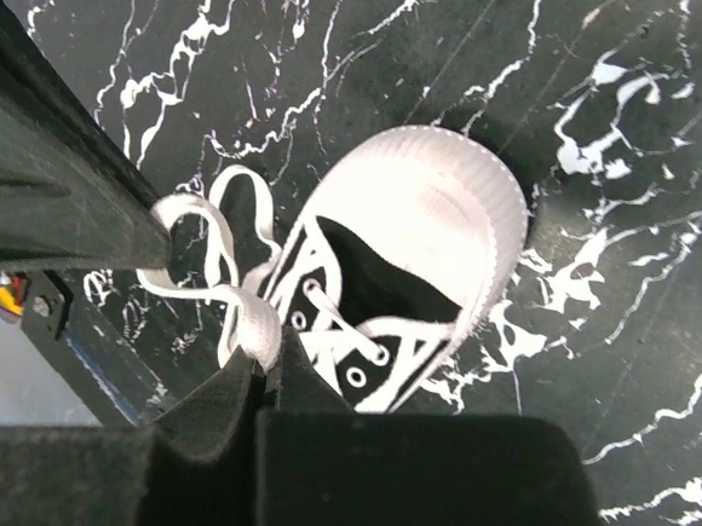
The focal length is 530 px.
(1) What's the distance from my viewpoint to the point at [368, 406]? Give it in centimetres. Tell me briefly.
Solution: 22.4 cm.
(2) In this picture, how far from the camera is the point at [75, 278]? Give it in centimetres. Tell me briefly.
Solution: 41.5 cm from the camera.
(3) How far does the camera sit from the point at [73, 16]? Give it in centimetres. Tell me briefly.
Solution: 31.6 cm from the camera.
